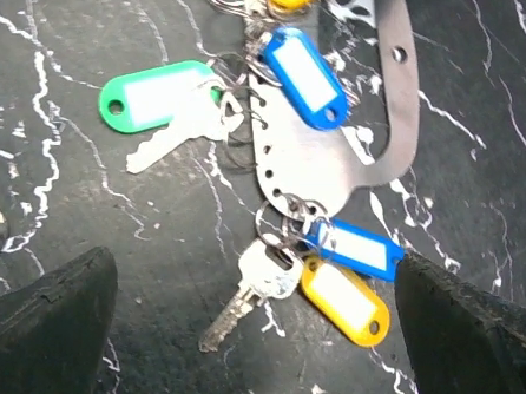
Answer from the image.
From the camera's spot, on which side of the green key seen at column 140, row 96 should I tell someone to look for the yellow tag seen at column 339, row 293, left or right?
right

In the camera image, is it false that the yellow tag seen at column 339, row 293 isn't on the green key seen at column 140, row 96's right?
yes

Reading the picture upward from its lower edge, which comes last, the blue tag seen at column 310, row 84 or the yellow tag seen at column 339, row 293?
the blue tag

